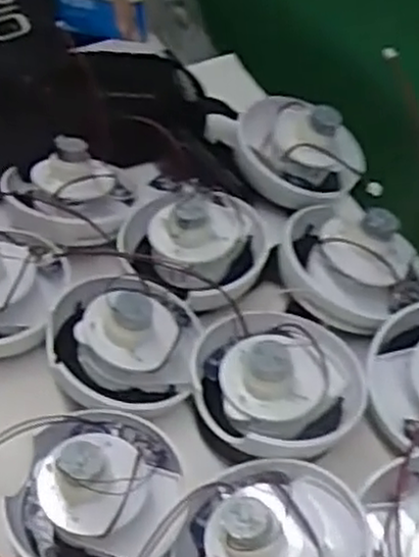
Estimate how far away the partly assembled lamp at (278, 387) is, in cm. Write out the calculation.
Edges: (191, 389), (366, 389)
True size ≈ 10.8 cm
Size in the image = 366 - 191 = 175 px
Focal length ≈ 760 px
Distance from the camera = focal length × true size / size in the image = 760 × 10.8 / 175 = 46.9 cm
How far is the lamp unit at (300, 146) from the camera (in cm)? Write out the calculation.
Edges: (234, 155), (364, 155)
True size ≈ 10.2 cm
Size in the image = 364 - 234 = 130 px
Distance from the camera = focal length × true size / size in the image = 760 × 10.2 / 130 = 59.6 cm
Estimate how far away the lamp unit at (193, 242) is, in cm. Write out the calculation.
Edges: (135, 206), (252, 289)
True size ≈ 10.3 cm
Size in the image = √((252 - 135)² + (289 - 206)²) = 143 px
Distance from the camera = focal length × true size / size in the image = 760 × 10.3 / 143 = 54.7 cm
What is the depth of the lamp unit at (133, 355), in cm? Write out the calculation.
Edges: (46, 333), (201, 333)
True size ≈ 10.1 cm
Size in the image = 201 - 46 = 155 px
Distance from the camera = focal length × true size / size in the image = 760 × 10.1 / 155 = 49.5 cm
